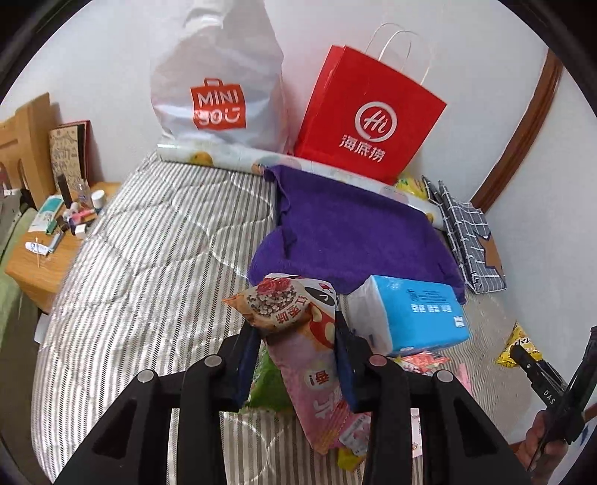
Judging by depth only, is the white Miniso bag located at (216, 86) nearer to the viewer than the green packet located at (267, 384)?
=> No
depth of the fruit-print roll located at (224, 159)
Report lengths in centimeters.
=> 34.0cm
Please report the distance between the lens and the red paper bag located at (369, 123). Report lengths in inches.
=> 14.1in
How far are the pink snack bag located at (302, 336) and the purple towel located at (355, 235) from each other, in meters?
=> 0.282m
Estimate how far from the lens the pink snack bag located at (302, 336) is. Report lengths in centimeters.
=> 9.6cm
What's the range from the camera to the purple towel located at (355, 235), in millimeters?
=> 353mm
